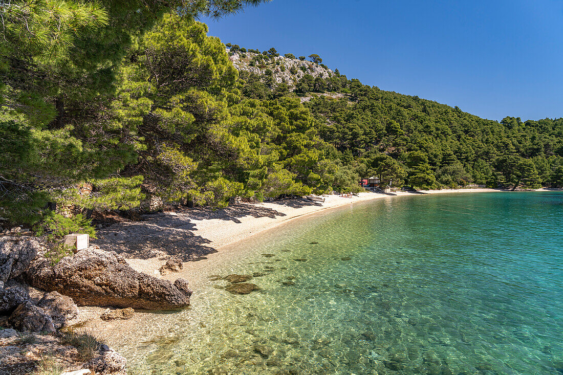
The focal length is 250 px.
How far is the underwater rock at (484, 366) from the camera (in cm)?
525.4
